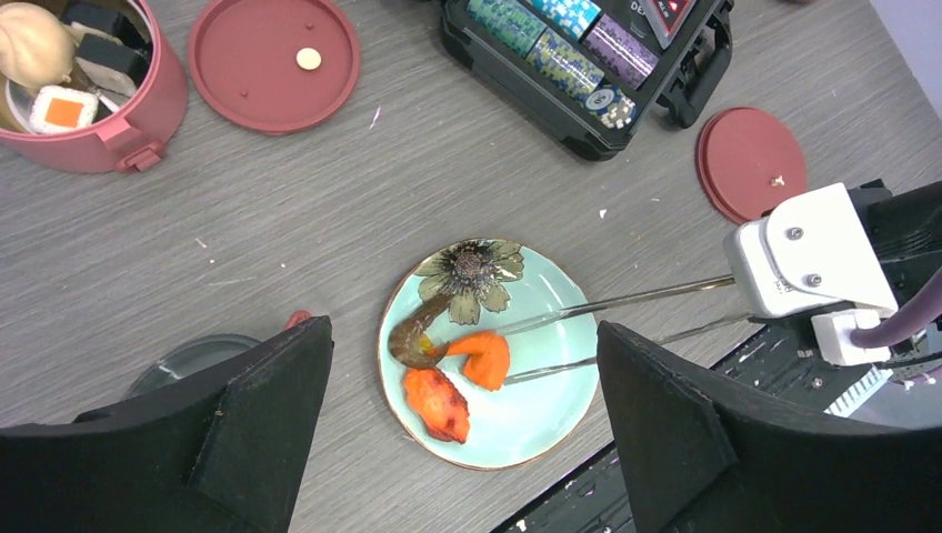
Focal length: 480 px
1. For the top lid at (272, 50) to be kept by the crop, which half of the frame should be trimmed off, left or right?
Right.
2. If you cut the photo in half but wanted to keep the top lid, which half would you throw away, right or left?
Right.
